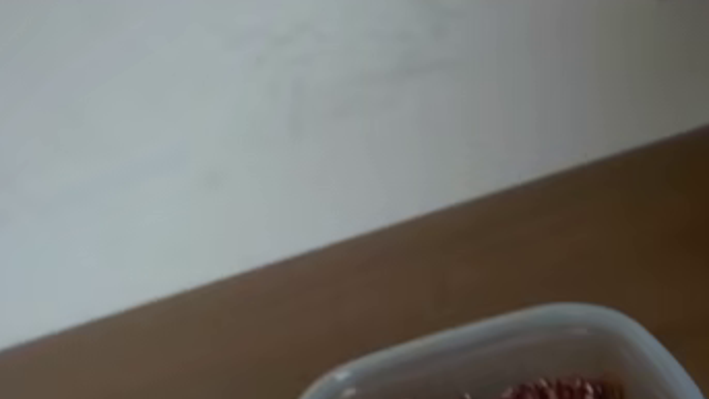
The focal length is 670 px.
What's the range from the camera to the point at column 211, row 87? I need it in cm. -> Approx. 58.9 centimeters
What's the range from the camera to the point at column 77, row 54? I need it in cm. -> Approx. 56.8 centimeters
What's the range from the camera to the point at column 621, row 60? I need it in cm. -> Approx. 61.8 centimeters
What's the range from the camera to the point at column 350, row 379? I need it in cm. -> Approx. 31.7 centimeters
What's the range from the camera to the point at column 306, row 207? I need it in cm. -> Approx. 63.6 centimeters
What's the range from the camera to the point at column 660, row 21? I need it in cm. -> Approx. 61.0 centimeters
